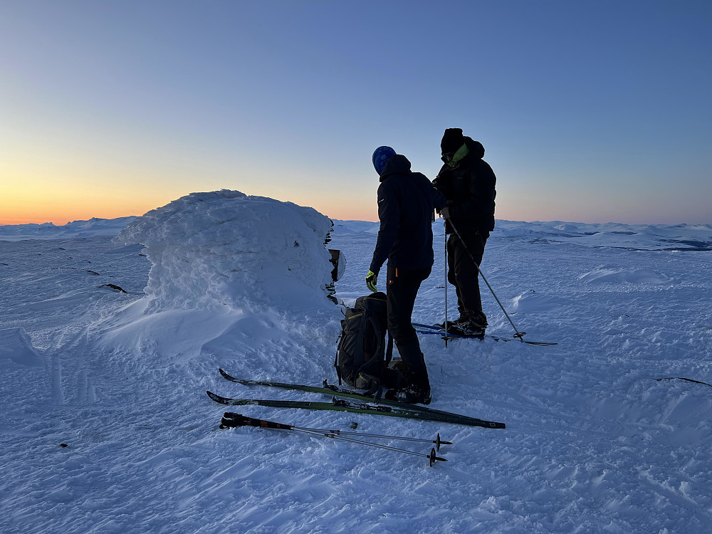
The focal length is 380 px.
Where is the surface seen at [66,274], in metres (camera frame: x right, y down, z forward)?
(-7.92, 0.20, 10.45)

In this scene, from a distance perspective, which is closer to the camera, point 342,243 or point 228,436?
point 228,436

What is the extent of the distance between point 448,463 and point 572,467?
2.51 ft

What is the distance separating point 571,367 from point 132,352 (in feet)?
16.6

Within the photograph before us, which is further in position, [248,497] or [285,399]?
[285,399]

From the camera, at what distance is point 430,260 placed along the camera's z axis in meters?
3.34

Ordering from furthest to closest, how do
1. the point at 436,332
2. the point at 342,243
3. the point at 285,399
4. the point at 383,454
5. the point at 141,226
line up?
the point at 342,243, the point at 141,226, the point at 436,332, the point at 285,399, the point at 383,454

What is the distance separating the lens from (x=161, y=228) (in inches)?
221

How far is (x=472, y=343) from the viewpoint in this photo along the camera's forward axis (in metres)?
4.33

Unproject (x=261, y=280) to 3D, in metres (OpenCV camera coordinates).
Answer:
(-1.35, 0.20, 5.47)

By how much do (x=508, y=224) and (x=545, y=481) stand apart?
5813 centimetres

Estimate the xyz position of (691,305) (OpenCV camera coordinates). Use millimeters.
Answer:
(5332, 605, 6070)

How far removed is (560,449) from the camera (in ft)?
8.42

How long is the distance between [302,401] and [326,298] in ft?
8.69

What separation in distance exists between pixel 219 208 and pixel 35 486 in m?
4.05

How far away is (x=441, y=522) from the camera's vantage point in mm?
1884

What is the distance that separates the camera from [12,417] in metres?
3.11

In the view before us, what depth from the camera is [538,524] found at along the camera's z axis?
1.89 meters

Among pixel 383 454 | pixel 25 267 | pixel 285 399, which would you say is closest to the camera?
pixel 383 454

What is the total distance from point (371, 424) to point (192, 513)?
1.30m

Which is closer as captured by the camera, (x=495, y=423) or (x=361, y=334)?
(x=495, y=423)

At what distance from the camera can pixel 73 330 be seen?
571 cm

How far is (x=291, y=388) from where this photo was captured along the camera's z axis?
3.64 metres
